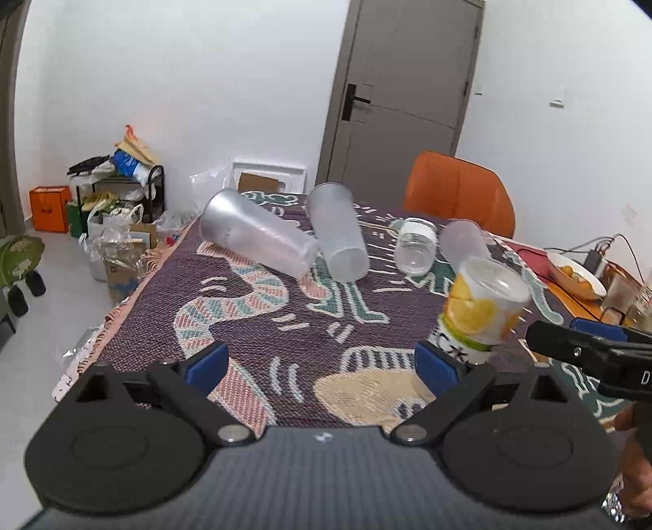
Could you check if the point at x=203, y=169 is closer to the camera than 0.94 metres?
a) No
b) Yes
a
Estimate the distance from the camera to the point at x=564, y=289.
a) 0.5 metres
b) 0.3 metres
a
Figure out whether the point at x=168, y=347 or the point at x=166, y=71 is nearer the camera.
a) the point at x=166, y=71
b) the point at x=168, y=347
b
Using depth, how far is the point at x=168, y=347 from the point at x=166, y=71?
a) 8.2 metres
b) 3.9 metres
c) 1.9 metres
c
Where along the depth axis is the point at x=273, y=169, counting from the camera?
a) 1.8 metres
b) 2.7 metres
a
